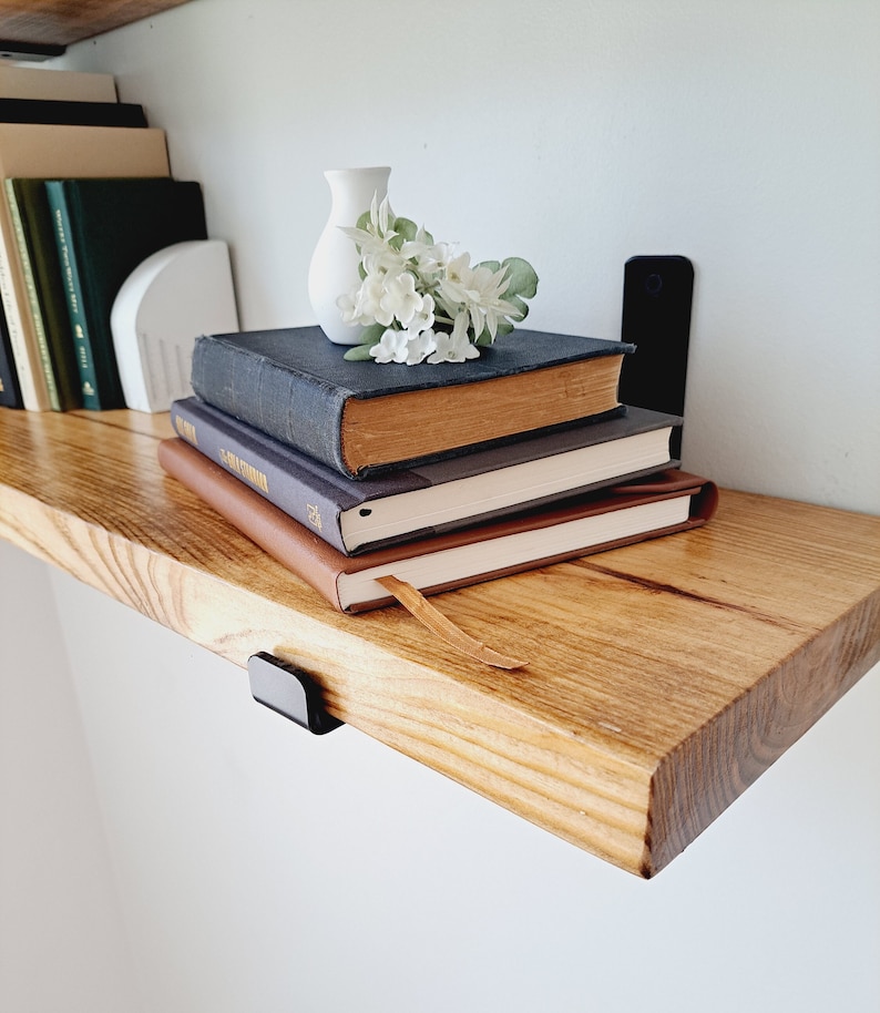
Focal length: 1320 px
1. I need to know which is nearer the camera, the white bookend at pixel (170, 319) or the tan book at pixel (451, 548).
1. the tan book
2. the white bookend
1
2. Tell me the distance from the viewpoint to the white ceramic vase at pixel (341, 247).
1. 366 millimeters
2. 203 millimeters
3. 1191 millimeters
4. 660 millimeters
4
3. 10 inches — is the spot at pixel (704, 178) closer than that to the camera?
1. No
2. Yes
1
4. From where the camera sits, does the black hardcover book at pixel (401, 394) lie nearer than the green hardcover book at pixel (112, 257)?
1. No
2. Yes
2
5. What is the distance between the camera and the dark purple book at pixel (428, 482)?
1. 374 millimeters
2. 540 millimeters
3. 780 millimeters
2
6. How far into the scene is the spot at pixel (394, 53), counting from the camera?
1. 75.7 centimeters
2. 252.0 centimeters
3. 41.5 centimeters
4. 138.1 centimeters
1
